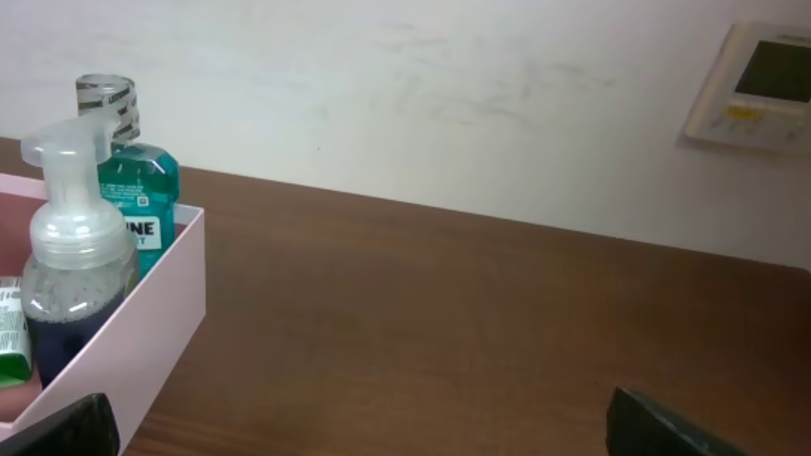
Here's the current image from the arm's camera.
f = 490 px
> How far ahead along the tool axis is the teal mouthwash bottle from the TCP?
(A) 0.351 m
(B) 0.207 m
B
> sideways offset the teal mouthwash bottle vs gripper
(A) 0.128 m left
(B) 0.128 m right
A
